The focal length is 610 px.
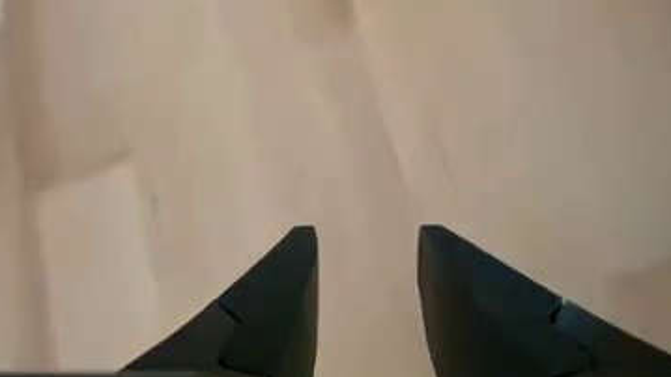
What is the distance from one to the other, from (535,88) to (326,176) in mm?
74

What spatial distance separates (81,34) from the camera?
0.777 ft

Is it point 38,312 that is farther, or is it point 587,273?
point 38,312

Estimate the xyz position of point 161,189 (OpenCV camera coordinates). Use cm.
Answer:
(-6.2, 0.0, 21.7)

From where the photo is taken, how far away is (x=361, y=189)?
20.2cm

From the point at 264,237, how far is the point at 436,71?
8.1 centimetres

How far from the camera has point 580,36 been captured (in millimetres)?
196

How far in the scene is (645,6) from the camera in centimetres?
19.3

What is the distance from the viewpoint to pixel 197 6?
228 millimetres

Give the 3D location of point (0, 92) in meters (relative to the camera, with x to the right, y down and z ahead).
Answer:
(-0.136, -0.039, 0.240)

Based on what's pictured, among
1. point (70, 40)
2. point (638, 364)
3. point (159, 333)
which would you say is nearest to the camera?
point (638, 364)

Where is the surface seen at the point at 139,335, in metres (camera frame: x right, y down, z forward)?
(-0.067, 0.049, 0.208)

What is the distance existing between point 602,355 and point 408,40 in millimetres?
159

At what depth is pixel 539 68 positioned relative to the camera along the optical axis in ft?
0.647

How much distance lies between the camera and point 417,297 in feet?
0.631

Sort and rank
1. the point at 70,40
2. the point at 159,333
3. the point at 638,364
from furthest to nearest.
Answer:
the point at 70,40 > the point at 159,333 > the point at 638,364

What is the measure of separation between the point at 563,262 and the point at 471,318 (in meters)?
0.115

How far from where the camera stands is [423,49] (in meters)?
0.206

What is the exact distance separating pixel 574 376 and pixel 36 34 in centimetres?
24.6

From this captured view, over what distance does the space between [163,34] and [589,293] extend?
0.174 meters

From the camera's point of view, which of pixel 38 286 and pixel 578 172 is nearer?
pixel 578 172

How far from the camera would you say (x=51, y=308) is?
0.217 metres

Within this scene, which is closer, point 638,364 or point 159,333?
point 638,364
